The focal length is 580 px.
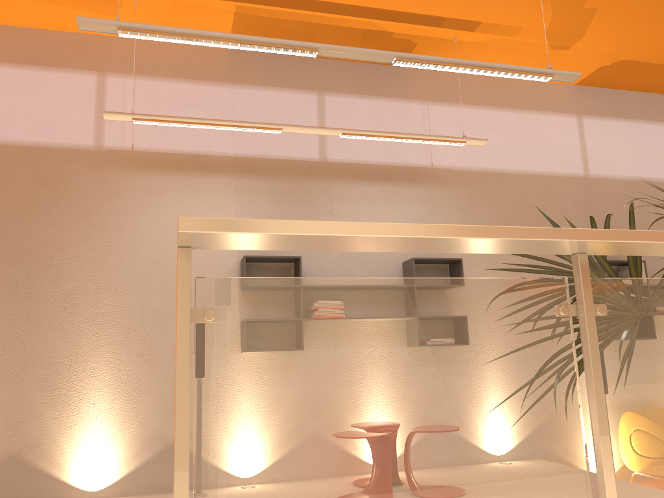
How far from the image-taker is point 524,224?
19.1 ft

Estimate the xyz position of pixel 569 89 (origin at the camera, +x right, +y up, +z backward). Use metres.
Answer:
(2.60, 1.75, -6.31)

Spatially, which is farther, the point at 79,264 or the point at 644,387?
the point at 79,264

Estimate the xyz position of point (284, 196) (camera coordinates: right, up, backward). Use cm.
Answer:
(-43, 47, -522)

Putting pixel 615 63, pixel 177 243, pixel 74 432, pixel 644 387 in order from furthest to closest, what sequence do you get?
pixel 615 63 → pixel 74 432 → pixel 644 387 → pixel 177 243

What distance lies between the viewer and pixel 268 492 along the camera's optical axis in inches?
47.7

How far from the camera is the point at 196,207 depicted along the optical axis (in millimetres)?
4987

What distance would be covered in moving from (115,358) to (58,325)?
1.67 feet

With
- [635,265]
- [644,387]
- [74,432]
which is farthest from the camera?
[74,432]

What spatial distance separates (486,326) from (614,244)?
0.36 meters

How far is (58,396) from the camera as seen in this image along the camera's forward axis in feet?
14.5

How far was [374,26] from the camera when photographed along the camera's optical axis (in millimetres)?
5090

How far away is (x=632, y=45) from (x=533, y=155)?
4.43 ft

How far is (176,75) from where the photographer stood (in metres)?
5.17

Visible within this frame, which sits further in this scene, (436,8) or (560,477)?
(436,8)

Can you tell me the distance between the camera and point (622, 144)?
20.9 feet

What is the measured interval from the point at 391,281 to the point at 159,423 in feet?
12.4

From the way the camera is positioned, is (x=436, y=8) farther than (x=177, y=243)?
Yes

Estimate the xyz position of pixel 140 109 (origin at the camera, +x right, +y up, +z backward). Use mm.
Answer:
(-1674, 1215, -5025)

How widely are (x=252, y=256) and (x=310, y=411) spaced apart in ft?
11.7

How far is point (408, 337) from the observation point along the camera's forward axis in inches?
53.5

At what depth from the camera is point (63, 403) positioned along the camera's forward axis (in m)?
4.43

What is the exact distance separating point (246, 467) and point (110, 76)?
4.62m
